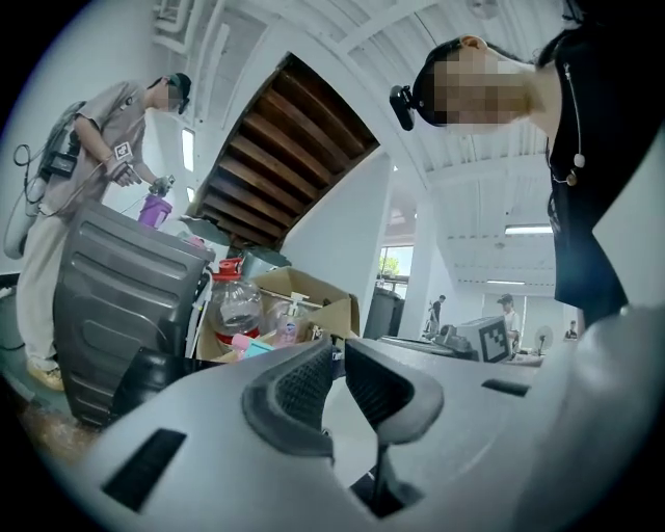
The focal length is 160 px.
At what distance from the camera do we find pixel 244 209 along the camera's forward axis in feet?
6.051

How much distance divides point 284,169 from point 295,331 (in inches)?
67.39

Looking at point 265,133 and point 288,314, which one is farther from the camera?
point 265,133

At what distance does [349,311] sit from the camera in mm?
623

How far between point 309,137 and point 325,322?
1662 mm

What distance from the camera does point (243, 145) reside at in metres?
1.216

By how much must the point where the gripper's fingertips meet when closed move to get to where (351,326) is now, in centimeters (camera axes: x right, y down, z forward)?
(7.0, 23.1, 56.7)

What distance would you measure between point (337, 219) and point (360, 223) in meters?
0.352

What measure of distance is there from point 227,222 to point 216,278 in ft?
5.942

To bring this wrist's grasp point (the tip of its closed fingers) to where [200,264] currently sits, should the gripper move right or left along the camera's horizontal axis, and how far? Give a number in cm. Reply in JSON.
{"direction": "left", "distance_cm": 42.6}

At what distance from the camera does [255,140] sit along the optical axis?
1.258 metres

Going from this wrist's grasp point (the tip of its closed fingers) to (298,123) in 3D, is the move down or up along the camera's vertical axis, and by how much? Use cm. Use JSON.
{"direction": "up", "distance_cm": 136.1}

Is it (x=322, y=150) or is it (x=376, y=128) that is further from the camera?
(x=322, y=150)

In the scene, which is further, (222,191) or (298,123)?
(222,191)

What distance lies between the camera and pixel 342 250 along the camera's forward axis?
4.717 feet

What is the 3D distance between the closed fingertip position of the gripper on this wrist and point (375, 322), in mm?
1358

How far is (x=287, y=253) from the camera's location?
7.366 ft

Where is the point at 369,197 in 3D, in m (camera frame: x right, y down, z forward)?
(0.341, -0.646, 1.444)

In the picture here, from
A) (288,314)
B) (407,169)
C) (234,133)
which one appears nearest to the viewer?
(288,314)

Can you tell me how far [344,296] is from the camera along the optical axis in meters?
0.648

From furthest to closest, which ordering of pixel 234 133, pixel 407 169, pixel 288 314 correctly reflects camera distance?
pixel 407 169 → pixel 234 133 → pixel 288 314

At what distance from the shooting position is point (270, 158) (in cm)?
141.1

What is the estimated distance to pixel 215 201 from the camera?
1595 mm

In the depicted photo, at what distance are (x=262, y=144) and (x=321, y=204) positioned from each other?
3.356ft

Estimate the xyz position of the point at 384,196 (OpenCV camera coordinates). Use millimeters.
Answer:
(454, -605, 1311)

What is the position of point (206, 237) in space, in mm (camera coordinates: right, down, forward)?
(-911, -189, 927)

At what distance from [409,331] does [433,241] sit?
1108 millimetres
